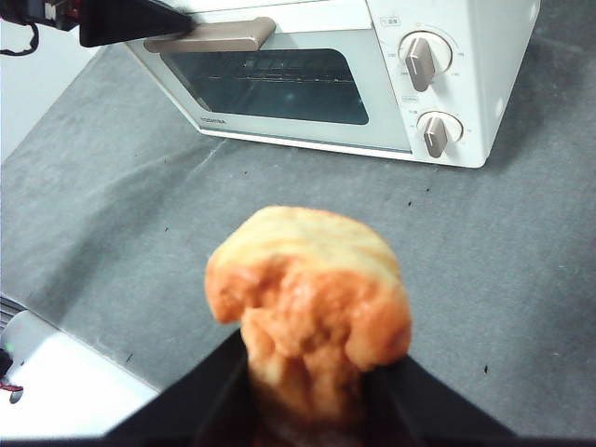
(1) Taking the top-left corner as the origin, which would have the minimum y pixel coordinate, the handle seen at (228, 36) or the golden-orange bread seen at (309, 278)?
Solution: the handle
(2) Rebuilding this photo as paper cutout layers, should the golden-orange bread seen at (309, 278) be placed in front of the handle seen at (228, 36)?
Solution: yes
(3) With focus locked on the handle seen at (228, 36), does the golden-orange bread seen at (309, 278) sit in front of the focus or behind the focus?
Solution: in front of the focus
